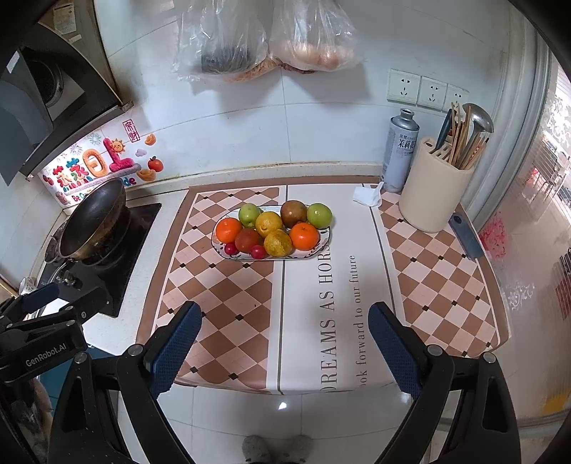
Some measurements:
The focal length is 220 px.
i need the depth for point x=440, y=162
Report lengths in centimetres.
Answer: It's 34.7 cm away.
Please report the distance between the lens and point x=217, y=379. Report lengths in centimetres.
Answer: Looks like 34.4 cm.
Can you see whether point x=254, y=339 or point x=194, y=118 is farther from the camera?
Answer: Point x=194, y=118 lies farther out.
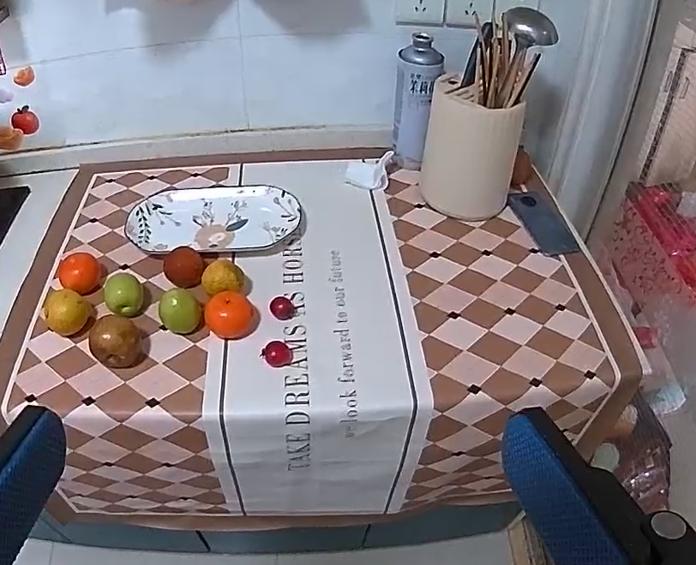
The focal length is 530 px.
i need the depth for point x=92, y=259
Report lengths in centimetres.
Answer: It's 70.2 cm away.
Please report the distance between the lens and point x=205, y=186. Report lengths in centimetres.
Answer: Looks like 89.8 cm.
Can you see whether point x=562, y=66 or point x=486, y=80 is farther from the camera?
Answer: Point x=562, y=66 lies farther out.
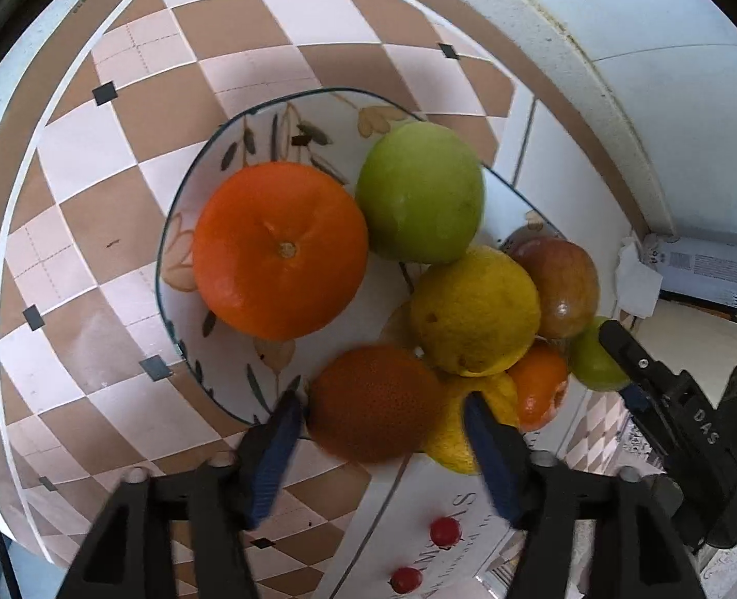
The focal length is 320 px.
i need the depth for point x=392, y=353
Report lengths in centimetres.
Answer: It's 10.3 cm away.
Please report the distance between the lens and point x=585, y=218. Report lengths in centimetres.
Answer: Looks like 23.7 cm.
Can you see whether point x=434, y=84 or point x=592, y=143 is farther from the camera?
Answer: Point x=592, y=143 lies farther out.
